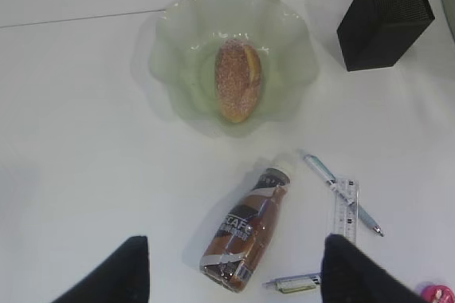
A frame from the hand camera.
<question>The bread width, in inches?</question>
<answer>2.3 inches.</answer>
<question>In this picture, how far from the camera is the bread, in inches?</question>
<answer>19.3 inches.</answer>
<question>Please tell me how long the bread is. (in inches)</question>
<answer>4.2 inches.</answer>
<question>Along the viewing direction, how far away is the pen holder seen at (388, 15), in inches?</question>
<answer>18.9 inches.</answer>
